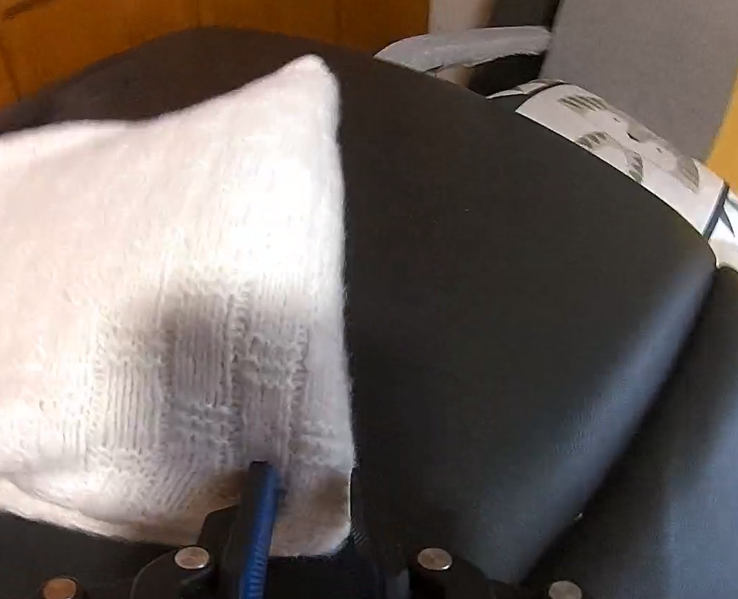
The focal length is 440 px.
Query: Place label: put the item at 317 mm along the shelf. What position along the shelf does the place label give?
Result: 317 mm
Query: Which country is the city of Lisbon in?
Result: Portugal
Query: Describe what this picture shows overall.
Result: A white knitted item lies on a smooth black surface that looks like a padded seat. Parts of a gripper, including a blue piece, show at the bottom edge. Behind the seat are an orange-brown surface, a grey panel and something pale with a grey pattern.
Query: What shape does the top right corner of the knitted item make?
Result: A rounded point
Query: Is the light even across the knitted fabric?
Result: No, it has bright areas and a dark shadow
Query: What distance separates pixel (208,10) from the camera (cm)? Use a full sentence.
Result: The distance between the lens and pixel (208,10) is 73.3 cm.
